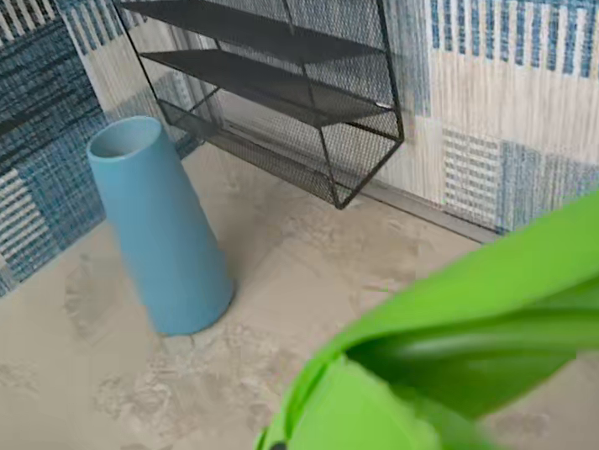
Measured from the camera, pixel (530, 200) is 0.613 meters away.
The distance separating pixel (225, 411) and pixel (245, 192) is roughly 0.310 meters.
As far as I can tell, pixel (357, 45) is 0.641 meters from the camera.
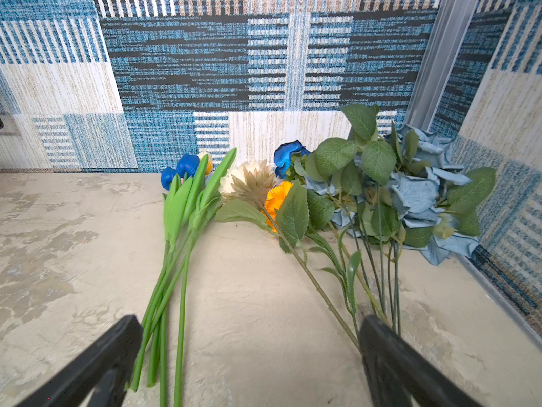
Measured from the camera, pixel (406, 94) is 0.446 meters away.
The distance separating the cream sunflower near (247, 181) and pixel (220, 146) is roughly 0.212 meters.
As far as I can tell, the cream sunflower near (247, 181) is 0.303 meters from the camera.
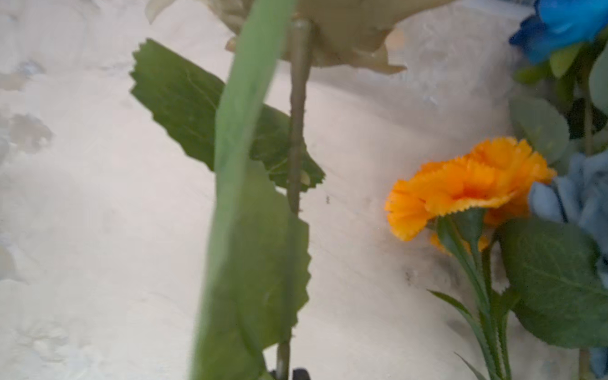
Measured from the camera, the orange flower near (465, 186) is 0.150 meters away.
The distance separating pixel (464, 181) and pixel (424, 76) is roughly 0.100 meters.
As far as I can tell, pixel (464, 181) is 0.150 meters from the camera.
